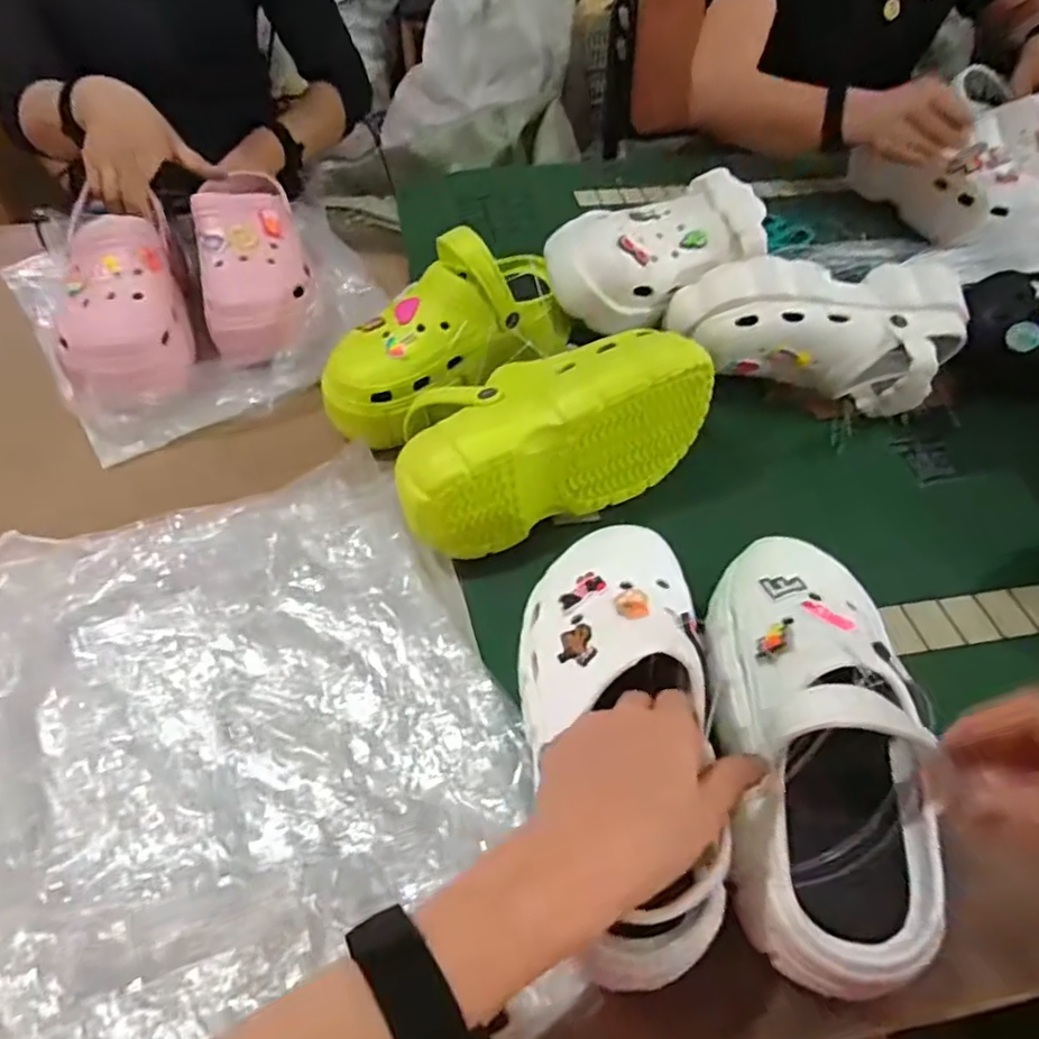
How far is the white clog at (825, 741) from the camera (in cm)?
37.2
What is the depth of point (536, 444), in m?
0.483
